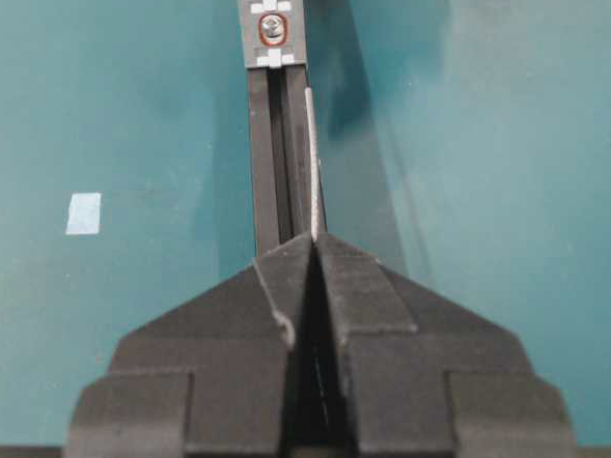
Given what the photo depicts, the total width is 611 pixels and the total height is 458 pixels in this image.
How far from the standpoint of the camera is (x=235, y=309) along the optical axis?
9.4 cm

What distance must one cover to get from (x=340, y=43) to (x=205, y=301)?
20.7 cm

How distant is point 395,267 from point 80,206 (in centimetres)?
10.9

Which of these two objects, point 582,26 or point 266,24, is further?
point 582,26

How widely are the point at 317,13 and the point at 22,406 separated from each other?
0.197 m

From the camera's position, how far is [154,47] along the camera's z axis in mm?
278

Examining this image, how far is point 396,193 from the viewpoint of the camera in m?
0.237

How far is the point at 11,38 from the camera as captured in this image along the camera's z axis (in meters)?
0.280

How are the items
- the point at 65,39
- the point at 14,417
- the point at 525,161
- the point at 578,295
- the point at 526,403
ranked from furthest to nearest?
the point at 65,39, the point at 525,161, the point at 578,295, the point at 14,417, the point at 526,403

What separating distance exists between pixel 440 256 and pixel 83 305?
115mm

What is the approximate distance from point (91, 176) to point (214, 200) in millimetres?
45

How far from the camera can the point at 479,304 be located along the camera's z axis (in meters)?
0.212

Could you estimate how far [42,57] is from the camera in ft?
0.897

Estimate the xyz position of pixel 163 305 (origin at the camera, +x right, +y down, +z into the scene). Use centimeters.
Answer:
(-4.4, 2.4, 21.1)

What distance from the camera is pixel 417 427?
0.069 meters

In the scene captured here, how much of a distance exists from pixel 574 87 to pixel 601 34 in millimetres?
37

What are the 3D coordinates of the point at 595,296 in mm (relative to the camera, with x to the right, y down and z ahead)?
(92, 22, 213)

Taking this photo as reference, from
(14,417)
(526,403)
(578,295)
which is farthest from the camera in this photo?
(578,295)

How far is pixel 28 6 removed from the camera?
0.291 metres

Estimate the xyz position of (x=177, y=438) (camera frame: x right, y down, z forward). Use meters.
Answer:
(-0.013, 0.021, 0.067)

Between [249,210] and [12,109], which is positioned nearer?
[249,210]

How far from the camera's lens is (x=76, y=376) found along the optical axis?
7.77 inches

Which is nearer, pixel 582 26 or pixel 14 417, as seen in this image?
pixel 14 417
